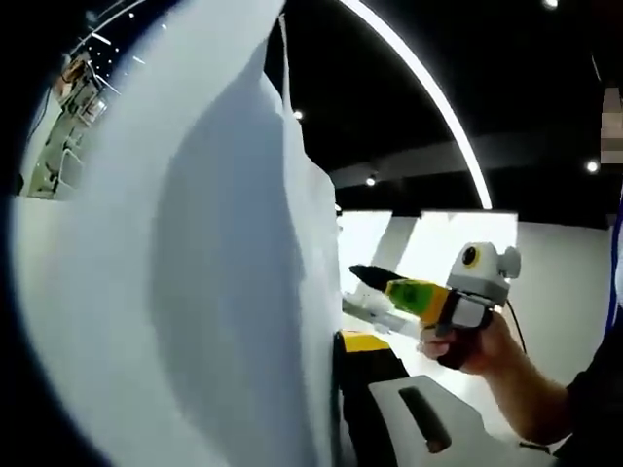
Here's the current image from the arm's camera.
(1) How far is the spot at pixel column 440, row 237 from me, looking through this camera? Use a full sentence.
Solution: The depth at the spot at pixel column 440, row 237 is 281 centimetres.
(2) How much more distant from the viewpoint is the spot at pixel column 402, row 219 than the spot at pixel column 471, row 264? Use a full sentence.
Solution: The depth of the spot at pixel column 402, row 219 minus the depth of the spot at pixel column 471, row 264 comes out to 344 centimetres.
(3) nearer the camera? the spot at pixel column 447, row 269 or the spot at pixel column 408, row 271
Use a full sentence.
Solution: Looking at the spot at pixel column 447, row 269 and the spot at pixel column 408, row 271, the camera sits closer to the spot at pixel column 447, row 269.
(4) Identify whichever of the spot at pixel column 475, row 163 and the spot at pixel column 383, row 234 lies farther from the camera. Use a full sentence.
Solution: Of the spot at pixel column 475, row 163 and the spot at pixel column 383, row 234, the camera is farther from the spot at pixel column 383, row 234.
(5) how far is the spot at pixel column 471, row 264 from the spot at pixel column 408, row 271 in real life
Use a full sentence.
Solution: Measured point to point, the spot at pixel column 408, row 271 and the spot at pixel column 471, row 264 are 298 centimetres apart.
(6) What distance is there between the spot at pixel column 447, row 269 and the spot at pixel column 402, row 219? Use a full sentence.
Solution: The straight-line distance between the spot at pixel column 447, row 269 and the spot at pixel column 402, row 219 is 144 centimetres.
